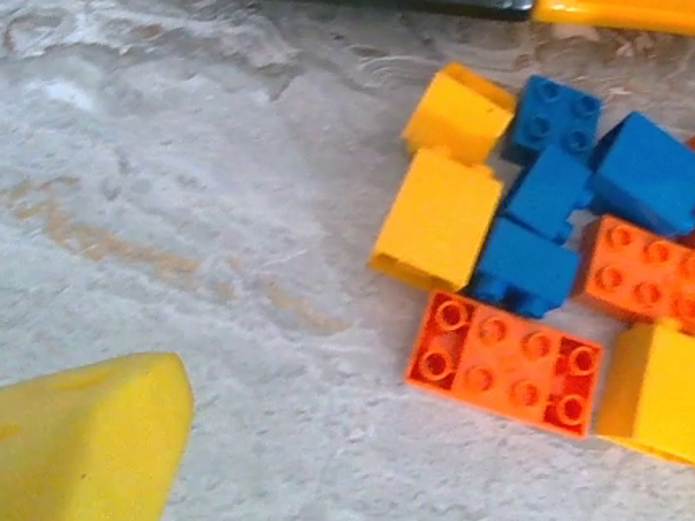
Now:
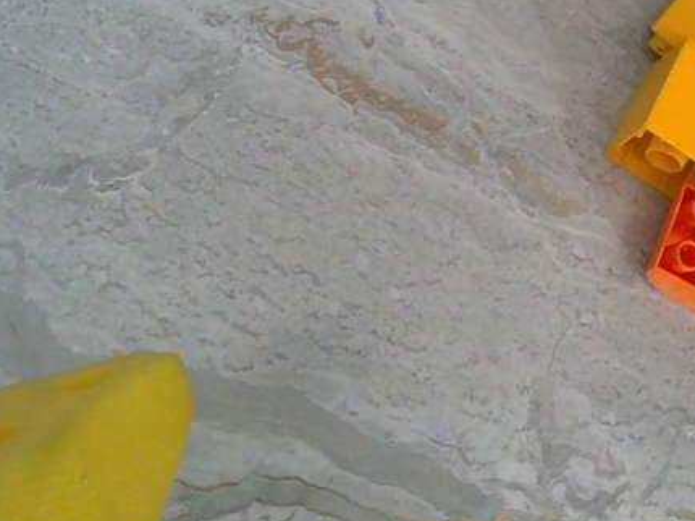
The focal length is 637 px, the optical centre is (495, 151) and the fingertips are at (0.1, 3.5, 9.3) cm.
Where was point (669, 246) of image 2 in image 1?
[418, 357]
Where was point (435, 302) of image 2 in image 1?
[195, 449]
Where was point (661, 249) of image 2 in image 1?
[412, 361]
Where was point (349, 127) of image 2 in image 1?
[94, 285]
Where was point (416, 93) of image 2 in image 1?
[165, 237]
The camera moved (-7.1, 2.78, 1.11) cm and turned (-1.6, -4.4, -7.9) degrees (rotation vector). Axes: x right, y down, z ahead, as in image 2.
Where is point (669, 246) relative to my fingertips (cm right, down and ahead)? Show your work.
Same point in image 1: (418, 357)
Lens distortion: small
With the camera's turn undone = (418, 357) rotated by (1.6, 4.4, 7.9) degrees = (442, 327)
Parallax in x = 442 - 669 = -227 px
Pixels from centre = 442 - 495 = -53 px
Depth = (focal length * move right - pixels from centre * move ahead) / parallax = (637 * (-7.1) - (-53) * 1.11) / (-227) = (-4522.7 - (-58.83)) / (-227) = -4463.87 / (-227) = 19.7 cm
Right of the camera = (x - centre x) * depth / focal length = (669 - 495) * 19.7 / 637 = 5.4 cm
Down from the camera = (y - centre y) * depth / focal length = (246 - 151) * 19.7 / 637 = 2.9 cm
Offset = (right, down, depth) - fingertips = (5.4, 2.9, 19.7) - (0.1, 3.5, 9.3) = (5.3, -0.6, 10.4) cm
If I closed now, would that point be between the fingertips? no
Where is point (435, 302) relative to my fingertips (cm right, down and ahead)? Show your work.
Same point in image 1: (195, 449)
Lens distortion: small
With the camera's turn undone = (195, 449) rotated by (1.6, 4.4, 7.9) degrees = (221, 379)
Parallax in x = 221 - 435 = -214 px
Pixels from centre = 221 - 495 = -274 px
Depth = (focal length * move right - pixels from centre * move ahead) / parallax = (637 * (-7.1) - (-274) * 1.11) / (-214) = (-4522.7 - (-304.14)) / (-214) = -4218.56 / (-214) = 19.7 cm
Right of the camera = (x - centre x) * depth / focal length = (435 - 495) * 19.7 / 637 = -1.9 cm
Down from the camera = (y - centre y) * depth / focal length = (302 - 151) * 19.7 / 637 = 4.7 cm
Offset = (right, down, depth) - fingertips = (-1.9, 4.7, 19.7) - (0.1, 3.5, 9.3) = (-2.0, 1.2, 10.4) cm
If I closed now, would that point be between the fingertips? no
